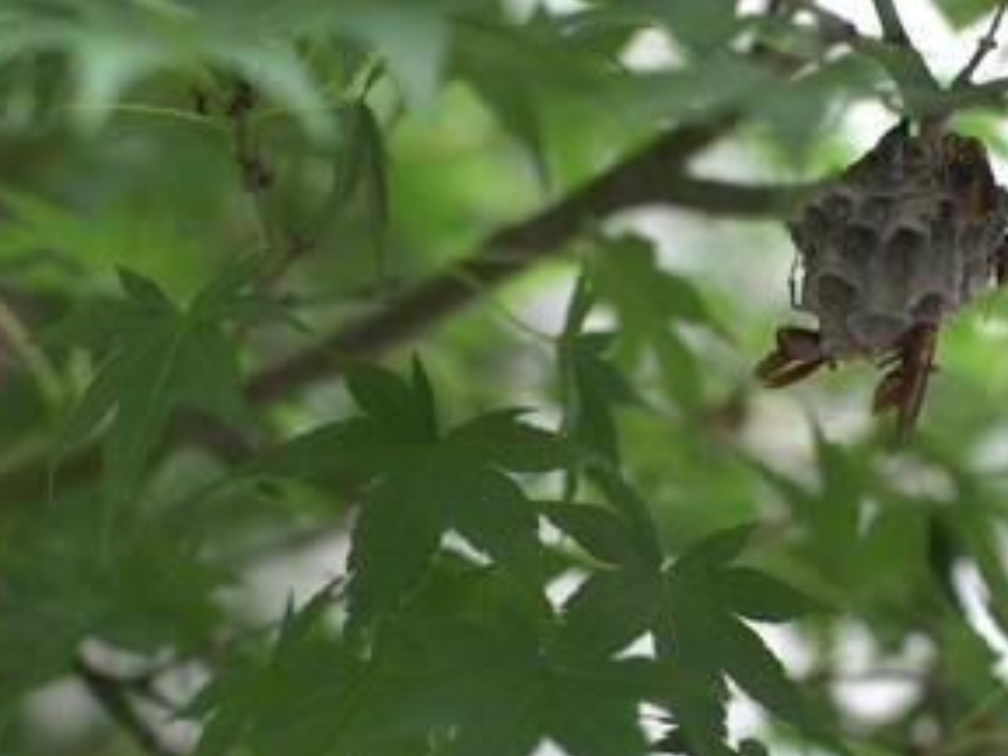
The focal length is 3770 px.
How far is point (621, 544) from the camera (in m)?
0.701
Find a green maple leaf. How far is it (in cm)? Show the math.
Pixel: (421, 484)
Edges: (260, 456), (533, 509)
Span in the image = √((533 - 260)² + (509 - 456)²) = 278 px
Real span ≈ 5.2 cm
Depth = focal length × real span / span in the image = 3770 × 5.2 / 278 = 70.5 cm
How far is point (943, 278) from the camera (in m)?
0.708
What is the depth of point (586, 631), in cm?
67.7
